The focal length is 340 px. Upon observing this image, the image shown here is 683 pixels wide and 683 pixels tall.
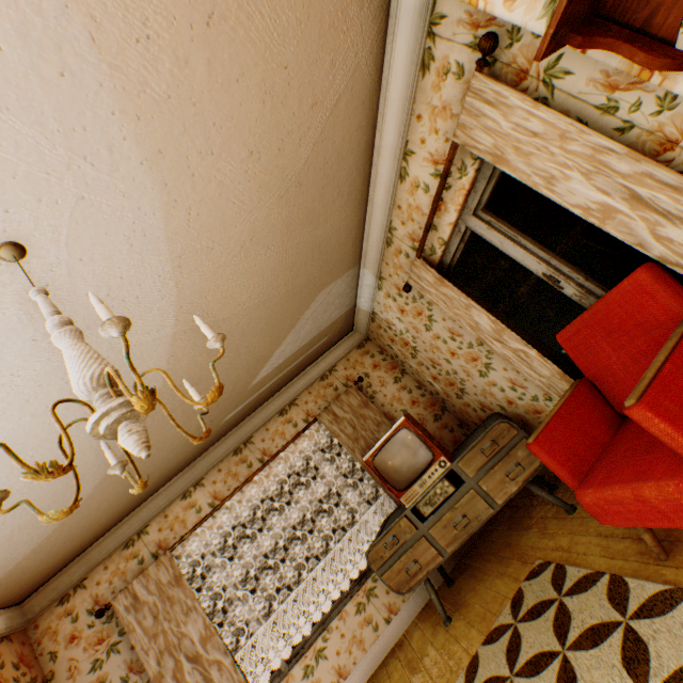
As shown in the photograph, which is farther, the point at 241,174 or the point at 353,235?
the point at 353,235

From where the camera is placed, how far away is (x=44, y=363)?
204 cm

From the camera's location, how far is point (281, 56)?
1798 millimetres

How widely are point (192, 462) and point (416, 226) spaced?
4.06 metres

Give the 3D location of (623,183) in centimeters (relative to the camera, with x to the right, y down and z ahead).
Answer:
(142, -80, 172)

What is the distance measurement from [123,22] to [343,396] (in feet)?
14.3

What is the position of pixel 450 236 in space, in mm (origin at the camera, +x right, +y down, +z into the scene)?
(968, -931, 3023)

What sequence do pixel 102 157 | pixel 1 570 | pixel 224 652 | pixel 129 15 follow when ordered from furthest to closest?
pixel 224 652
pixel 1 570
pixel 102 157
pixel 129 15

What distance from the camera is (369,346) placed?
5.57m

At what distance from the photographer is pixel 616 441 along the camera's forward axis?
209 cm

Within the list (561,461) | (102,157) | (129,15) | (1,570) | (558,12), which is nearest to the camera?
(558,12)

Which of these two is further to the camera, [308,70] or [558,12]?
[308,70]

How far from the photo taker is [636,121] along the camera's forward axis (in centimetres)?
164

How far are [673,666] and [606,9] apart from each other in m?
2.62

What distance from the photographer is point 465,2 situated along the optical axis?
158 cm

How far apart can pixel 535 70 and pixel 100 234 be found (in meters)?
2.44

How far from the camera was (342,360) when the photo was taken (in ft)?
17.9

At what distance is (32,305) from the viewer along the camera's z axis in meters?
1.76

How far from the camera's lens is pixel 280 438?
4.88 metres

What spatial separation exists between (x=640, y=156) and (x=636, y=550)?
7.43 feet

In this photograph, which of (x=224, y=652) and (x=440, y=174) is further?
(x=224, y=652)

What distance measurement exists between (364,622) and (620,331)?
4.07 m

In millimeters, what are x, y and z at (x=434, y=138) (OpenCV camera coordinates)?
(681, -1482, 2490)
